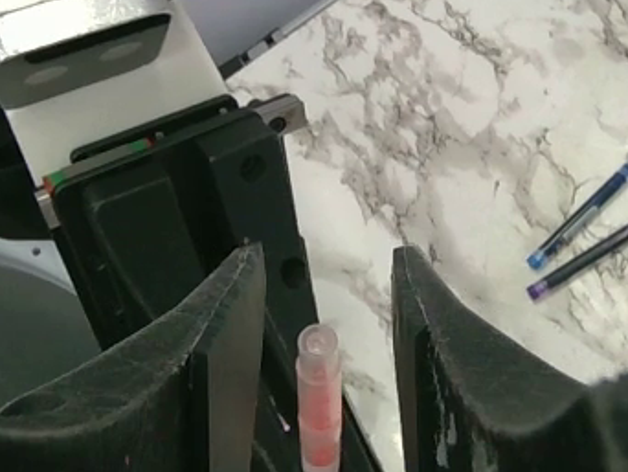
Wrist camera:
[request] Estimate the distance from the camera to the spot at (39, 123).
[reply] 0.189 metres
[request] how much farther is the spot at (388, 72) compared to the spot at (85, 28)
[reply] 0.450 metres
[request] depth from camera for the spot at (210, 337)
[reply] 0.098 metres
